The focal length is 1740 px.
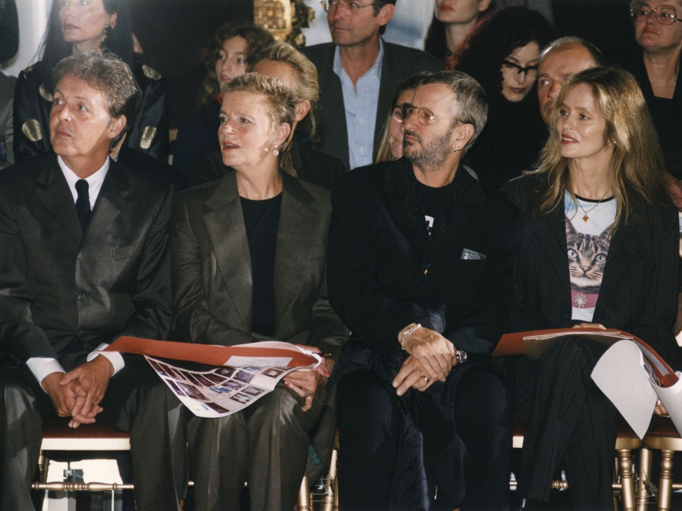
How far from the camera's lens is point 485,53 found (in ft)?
27.9

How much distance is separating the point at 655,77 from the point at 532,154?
0.91 meters

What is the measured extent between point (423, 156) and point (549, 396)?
1.24m

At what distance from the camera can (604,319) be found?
6.42m

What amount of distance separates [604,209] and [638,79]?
1790 millimetres

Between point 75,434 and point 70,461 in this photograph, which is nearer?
point 75,434

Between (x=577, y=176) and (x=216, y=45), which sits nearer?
(x=577, y=176)

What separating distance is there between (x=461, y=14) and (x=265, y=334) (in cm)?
296

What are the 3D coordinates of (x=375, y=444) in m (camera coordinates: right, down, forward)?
(0.11, 0.60, 5.57)

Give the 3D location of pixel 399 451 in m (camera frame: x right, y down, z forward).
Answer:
(0.19, 0.64, 5.68)

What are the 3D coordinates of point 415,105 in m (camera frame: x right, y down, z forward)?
(0.28, -0.56, 6.56)

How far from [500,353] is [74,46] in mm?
3055

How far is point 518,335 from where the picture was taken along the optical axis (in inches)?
241

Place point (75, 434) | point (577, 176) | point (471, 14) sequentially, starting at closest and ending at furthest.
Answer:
1. point (75, 434)
2. point (577, 176)
3. point (471, 14)

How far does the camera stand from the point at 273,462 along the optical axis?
218 inches

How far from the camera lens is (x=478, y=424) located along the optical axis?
5640 millimetres

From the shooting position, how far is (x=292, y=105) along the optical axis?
686 cm

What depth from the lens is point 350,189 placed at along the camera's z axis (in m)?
6.43

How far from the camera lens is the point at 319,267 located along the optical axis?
647 cm

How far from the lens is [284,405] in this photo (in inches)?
223

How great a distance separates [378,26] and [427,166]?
252cm

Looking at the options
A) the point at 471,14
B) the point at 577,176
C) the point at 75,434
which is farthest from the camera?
the point at 471,14
